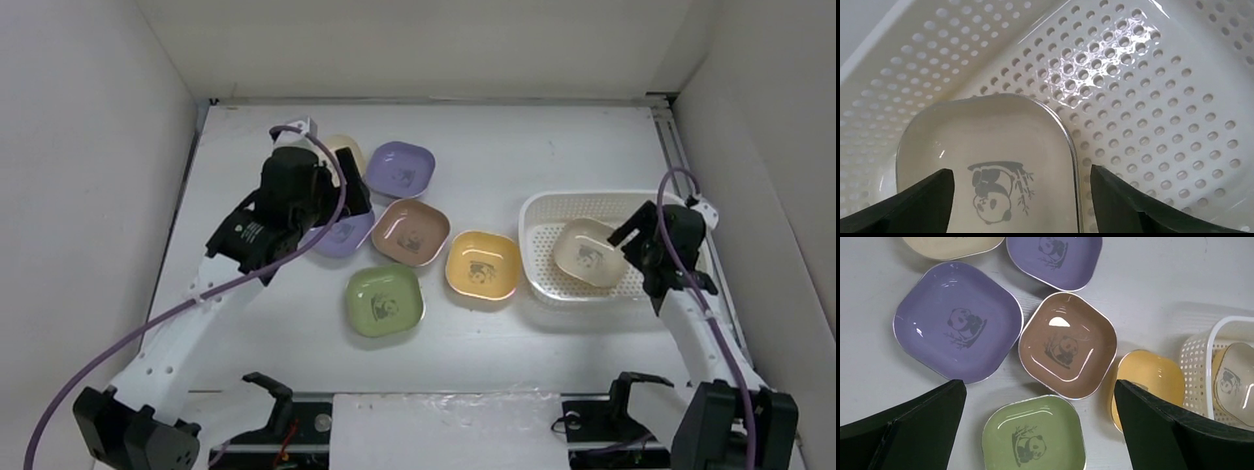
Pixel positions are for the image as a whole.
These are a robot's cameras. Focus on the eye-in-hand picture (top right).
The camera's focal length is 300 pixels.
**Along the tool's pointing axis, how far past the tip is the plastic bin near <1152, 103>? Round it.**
Counting only the direction the gripper points, the plastic bin near <1152, 103> is ahead of the jaw tips by 6 cm.

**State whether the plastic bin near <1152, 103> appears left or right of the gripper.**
To center on the plastic bin near <1152, 103>, the arm must translate right.

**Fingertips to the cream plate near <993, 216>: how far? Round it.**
From the fingertips, the distance to the cream plate near <993, 216> comes to 10 cm.

